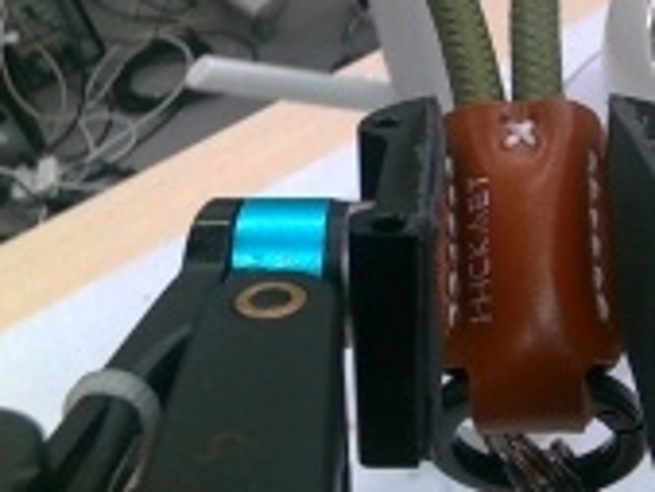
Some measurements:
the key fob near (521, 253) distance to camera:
9.4 cm
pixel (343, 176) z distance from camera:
38.0 cm
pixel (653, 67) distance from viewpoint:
24.6 cm
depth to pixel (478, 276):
9.6 cm
